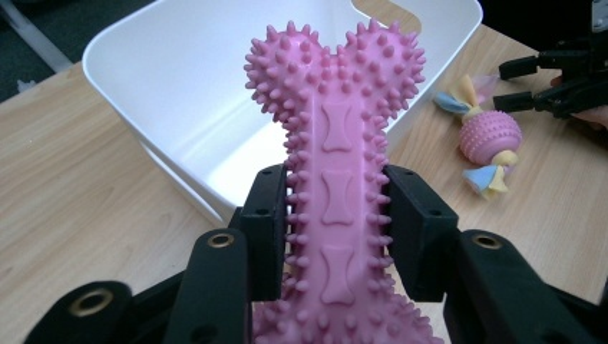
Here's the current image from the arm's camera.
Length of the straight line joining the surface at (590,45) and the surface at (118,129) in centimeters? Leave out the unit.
52.1
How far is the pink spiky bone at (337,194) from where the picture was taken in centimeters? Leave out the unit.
7.8
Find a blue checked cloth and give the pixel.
blue checked cloth not visible
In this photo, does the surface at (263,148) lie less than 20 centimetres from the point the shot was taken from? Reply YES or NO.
NO
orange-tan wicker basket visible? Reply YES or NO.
NO
